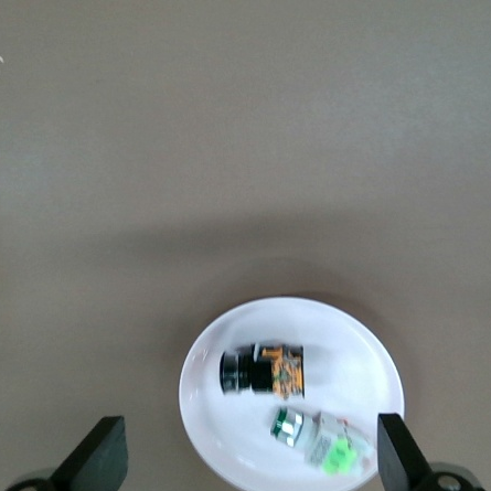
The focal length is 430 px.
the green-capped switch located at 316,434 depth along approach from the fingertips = 0.175 metres
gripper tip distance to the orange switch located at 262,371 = 0.171 metres
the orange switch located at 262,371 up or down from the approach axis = down
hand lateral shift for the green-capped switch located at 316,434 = 0.043 metres right
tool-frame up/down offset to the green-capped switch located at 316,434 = 0.099 metres down
